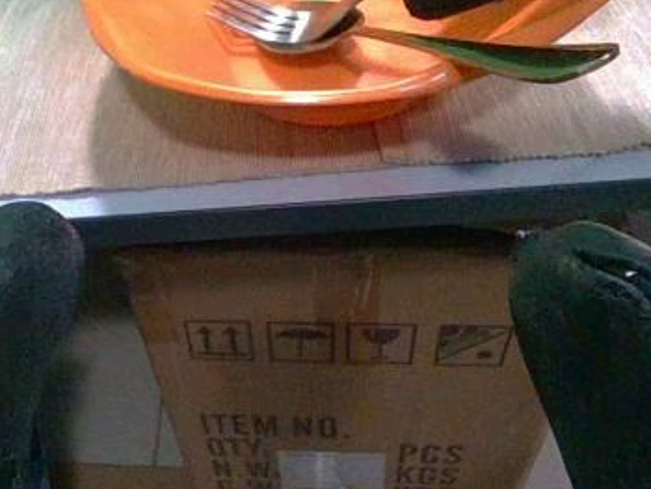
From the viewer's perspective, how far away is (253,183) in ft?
0.89

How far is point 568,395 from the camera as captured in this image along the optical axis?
0.09m

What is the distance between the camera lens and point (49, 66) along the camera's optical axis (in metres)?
0.31

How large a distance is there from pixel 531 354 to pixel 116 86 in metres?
0.24

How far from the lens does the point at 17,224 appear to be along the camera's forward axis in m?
0.08

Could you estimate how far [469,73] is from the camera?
0.24 m

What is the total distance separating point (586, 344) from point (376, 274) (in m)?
0.38

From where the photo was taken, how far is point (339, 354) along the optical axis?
53.1 cm

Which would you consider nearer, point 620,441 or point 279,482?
point 620,441

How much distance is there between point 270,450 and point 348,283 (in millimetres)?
252

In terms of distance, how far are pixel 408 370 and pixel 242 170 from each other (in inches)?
12.18

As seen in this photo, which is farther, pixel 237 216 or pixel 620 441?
pixel 237 216

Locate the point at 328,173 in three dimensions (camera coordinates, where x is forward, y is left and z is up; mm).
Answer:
(273, -1, 25)

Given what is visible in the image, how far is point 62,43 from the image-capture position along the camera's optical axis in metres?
0.32

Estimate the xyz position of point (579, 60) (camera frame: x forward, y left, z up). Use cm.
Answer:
(22.0, -7.1, 5.2)

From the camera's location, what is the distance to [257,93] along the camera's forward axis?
233 mm

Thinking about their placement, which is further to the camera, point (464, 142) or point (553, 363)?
point (464, 142)
